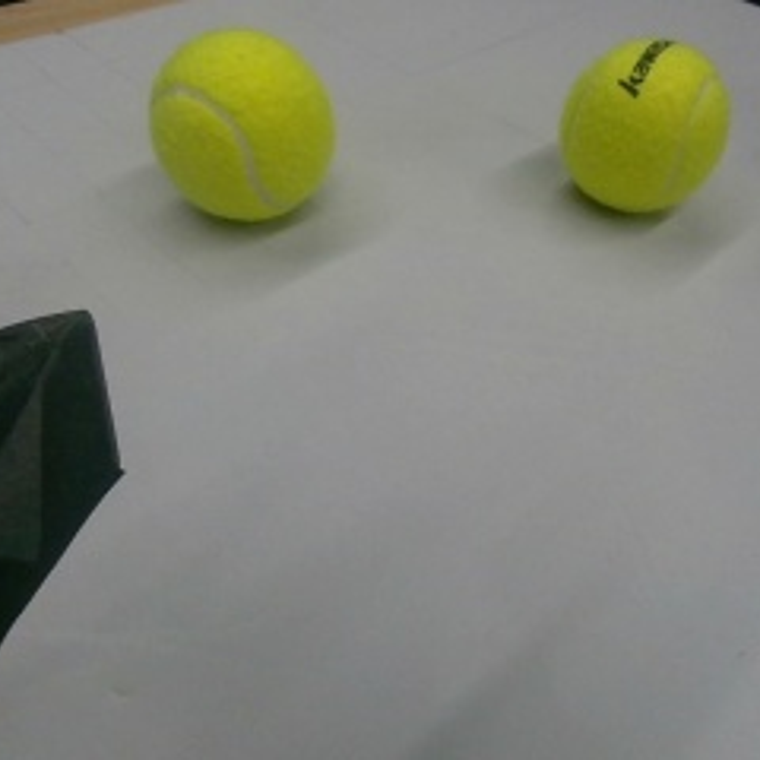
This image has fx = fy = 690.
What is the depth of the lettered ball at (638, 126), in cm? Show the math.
Real span ≈ 6.4 cm
Edges: (558, 126), (726, 126)
Span in pixels = 726 - 558 = 168 px
Distance from the camera = focal length · real span / span in pixels = 690 · 6.4 / 168 = 26.3 cm
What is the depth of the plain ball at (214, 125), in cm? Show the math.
Real span ≈ 6.4 cm
Edges: (150, 125), (334, 125)
Span in pixels = 334 - 150 = 184 px
Distance from the camera = focal length · real span / span in pixels = 690 · 6.4 / 184 = 24.0 cm
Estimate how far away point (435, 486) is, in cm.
19.7
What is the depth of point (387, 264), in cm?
26.3
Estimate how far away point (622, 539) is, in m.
0.191
